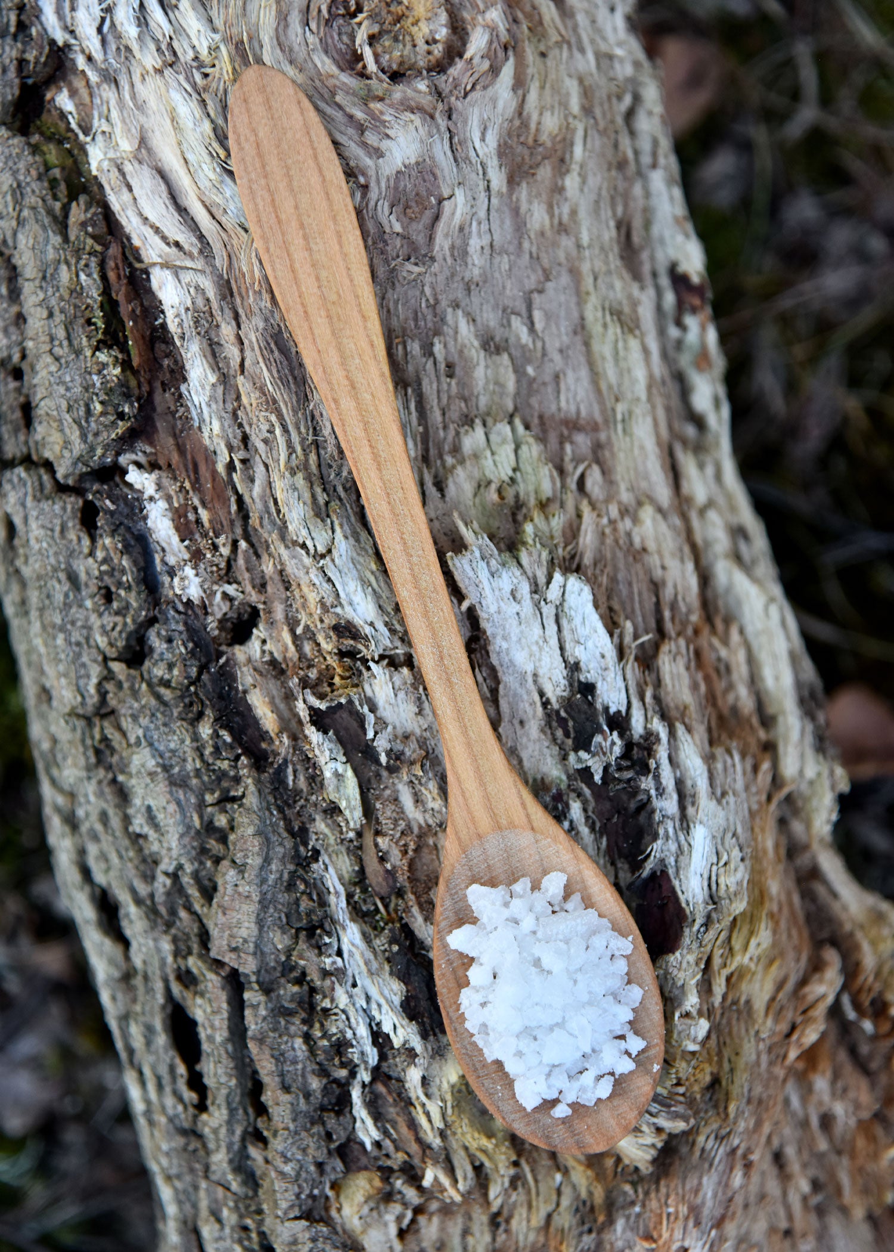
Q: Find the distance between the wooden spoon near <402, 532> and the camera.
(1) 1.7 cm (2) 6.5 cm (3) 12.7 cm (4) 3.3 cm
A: 3
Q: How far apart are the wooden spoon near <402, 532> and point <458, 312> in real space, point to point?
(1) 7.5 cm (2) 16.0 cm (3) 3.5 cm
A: 3
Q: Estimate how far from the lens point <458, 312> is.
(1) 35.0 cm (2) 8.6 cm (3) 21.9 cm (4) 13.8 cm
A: 4
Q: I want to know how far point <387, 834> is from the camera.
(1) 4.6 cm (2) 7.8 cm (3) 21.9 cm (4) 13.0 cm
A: 4
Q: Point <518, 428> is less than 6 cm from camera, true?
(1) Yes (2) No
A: 2
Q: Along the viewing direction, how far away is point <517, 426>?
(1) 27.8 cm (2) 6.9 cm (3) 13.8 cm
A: 3
